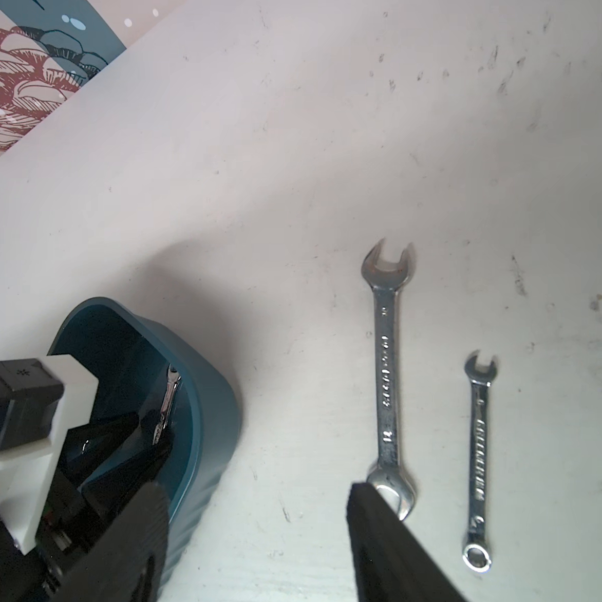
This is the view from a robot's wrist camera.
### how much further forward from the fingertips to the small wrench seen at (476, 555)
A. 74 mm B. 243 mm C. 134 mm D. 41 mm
D

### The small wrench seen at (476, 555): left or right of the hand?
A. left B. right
B

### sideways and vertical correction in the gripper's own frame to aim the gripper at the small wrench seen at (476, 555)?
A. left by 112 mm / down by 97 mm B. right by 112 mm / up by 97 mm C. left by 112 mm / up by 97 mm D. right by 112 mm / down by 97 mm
D

